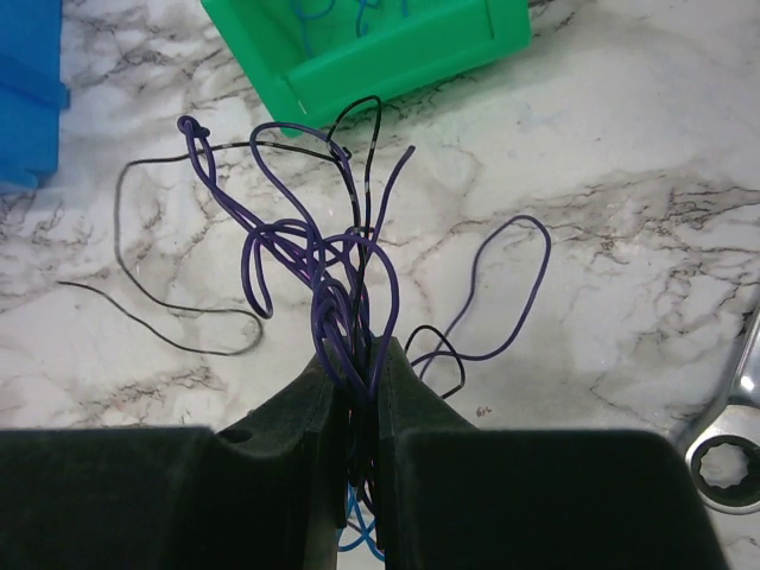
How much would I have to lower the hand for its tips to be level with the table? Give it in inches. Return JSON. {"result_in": 3.5}
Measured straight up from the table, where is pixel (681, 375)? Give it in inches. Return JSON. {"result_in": 0.0}
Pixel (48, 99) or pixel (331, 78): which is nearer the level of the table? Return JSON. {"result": "pixel (48, 99)"}
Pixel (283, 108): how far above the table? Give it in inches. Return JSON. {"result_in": 1.6}
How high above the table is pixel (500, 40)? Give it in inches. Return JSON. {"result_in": 1.3}
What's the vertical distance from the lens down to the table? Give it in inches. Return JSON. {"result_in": 9.1}
